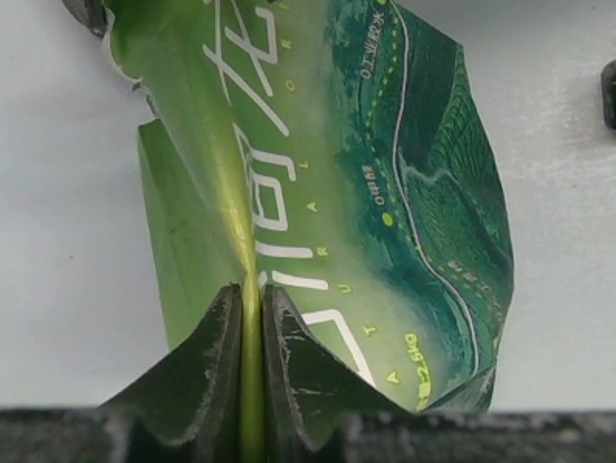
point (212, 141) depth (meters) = 0.146
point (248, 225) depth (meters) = 0.140
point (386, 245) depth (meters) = 0.193
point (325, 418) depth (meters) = 0.074
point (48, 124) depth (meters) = 0.413
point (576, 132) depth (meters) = 0.311
